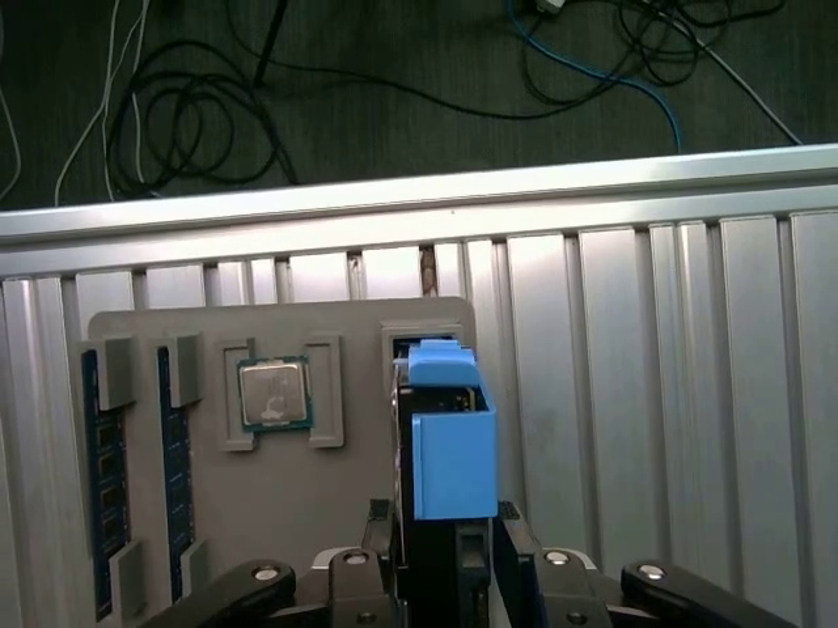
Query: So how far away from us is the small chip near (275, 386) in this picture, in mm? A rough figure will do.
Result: 266 mm.
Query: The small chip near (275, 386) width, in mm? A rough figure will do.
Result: Probably around 33 mm.
